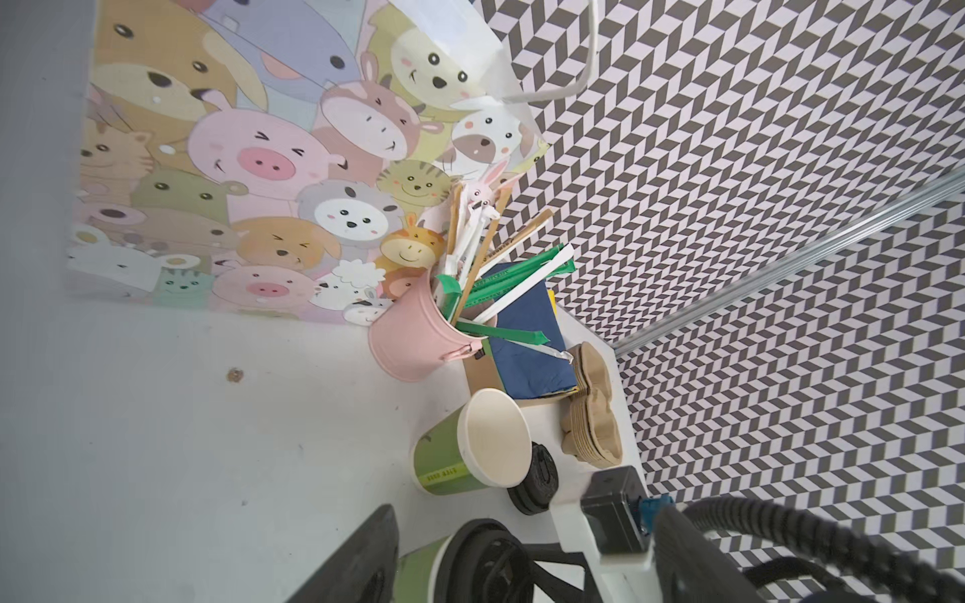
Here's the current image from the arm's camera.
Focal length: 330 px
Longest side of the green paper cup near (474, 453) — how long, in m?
Approximately 0.12 m.
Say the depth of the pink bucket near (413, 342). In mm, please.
Approximately 349 mm.
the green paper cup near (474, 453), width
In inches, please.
Approximately 3 in.
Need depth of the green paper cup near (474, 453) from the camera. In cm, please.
Approximately 30 cm.
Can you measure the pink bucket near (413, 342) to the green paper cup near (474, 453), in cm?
Approximately 12 cm.
